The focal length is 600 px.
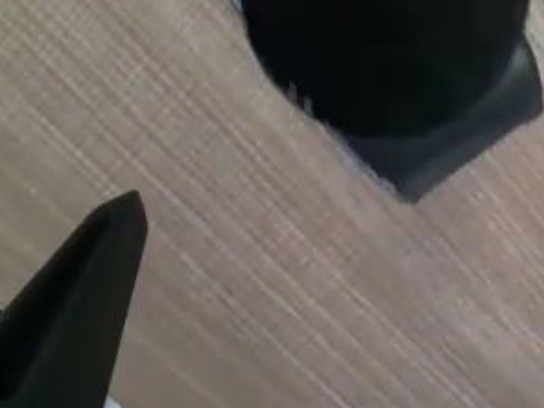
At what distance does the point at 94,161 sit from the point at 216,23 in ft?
0.212

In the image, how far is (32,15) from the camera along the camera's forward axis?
21.0 centimetres

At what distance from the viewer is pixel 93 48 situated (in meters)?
0.210

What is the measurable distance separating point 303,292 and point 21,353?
0.483 ft

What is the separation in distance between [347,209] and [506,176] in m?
0.057

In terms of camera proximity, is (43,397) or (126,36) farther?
(126,36)

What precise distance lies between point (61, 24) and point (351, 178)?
109 millimetres

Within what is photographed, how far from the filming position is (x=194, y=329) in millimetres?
233

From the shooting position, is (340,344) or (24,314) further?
(340,344)

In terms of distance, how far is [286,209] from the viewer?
8.55 inches

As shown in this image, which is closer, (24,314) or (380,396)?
(24,314)

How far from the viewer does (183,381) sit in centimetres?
23.9

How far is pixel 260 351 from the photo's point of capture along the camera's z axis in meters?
0.232

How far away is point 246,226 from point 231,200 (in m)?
0.011

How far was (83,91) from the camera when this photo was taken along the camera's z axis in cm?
21.4

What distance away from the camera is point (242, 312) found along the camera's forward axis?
22.9 cm

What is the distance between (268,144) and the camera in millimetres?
212

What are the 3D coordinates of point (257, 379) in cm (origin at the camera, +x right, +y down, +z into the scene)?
(-0.5, 6.9, 23.5)

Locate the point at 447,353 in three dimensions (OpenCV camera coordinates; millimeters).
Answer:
(68, 58, 225)

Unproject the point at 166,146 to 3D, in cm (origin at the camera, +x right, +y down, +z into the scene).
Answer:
(-3.6, -2.0, 21.6)

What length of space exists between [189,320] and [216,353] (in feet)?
0.056
